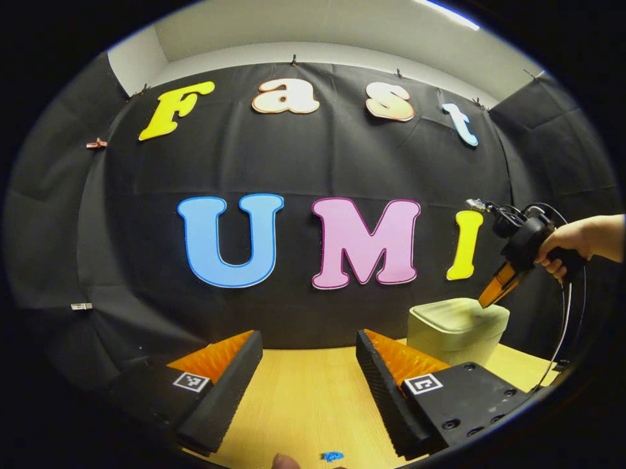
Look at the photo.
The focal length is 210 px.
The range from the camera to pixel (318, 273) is 23.6 in.
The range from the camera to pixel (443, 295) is 24.6 in.
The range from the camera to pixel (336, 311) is 24.6 in.
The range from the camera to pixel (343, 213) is 23.6 in.
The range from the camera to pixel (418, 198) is 24.4 in.
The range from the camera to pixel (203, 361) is 3.2 in.
